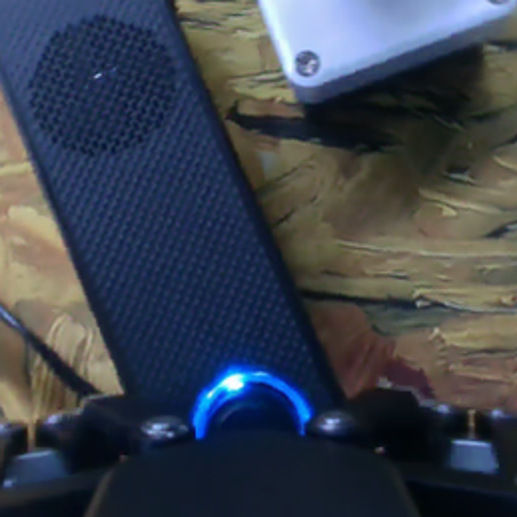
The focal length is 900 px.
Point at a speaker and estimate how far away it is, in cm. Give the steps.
Pixel: (164, 228)
Endpoints: (65, 237), (237, 163)
Span in pixels = √((237 − 65)² + (237 − 163)²) = 187 px
True span ≈ 5.6 cm
Depth = focal length × true span / span in pixels = 900 × 5.6 / 187 = 27.0 cm
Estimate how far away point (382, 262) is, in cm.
31.6
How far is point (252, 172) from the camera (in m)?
0.323
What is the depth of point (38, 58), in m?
0.276
